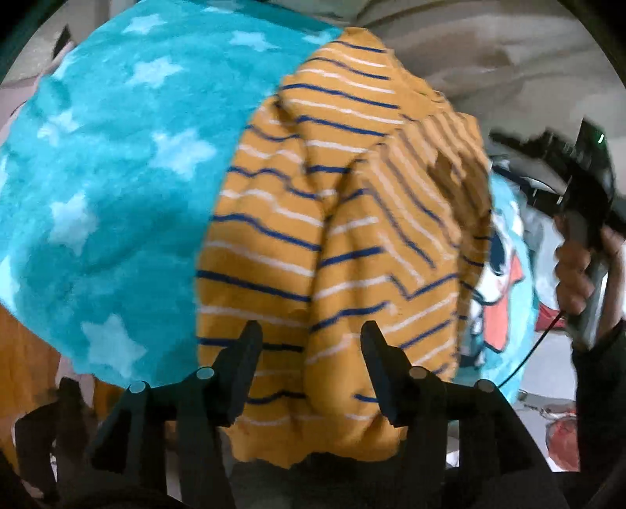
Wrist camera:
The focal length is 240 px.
So how far away from us is the small orange sweater located at (333, 243) in this picture in millimetres? No need to be exact.
Answer: 171
I want to know how far the surface at (508, 311) is from the camera. [millimetres] No need to be exact.
Answer: 329
Which is further off, the surface at (493, 260) or the surface at (417, 271)?
Answer: surface at (493, 260)
So how far is the small orange sweater located at (333, 243) from the surface at (417, 271) in millimetres? No need to be exact.
Answer: 83
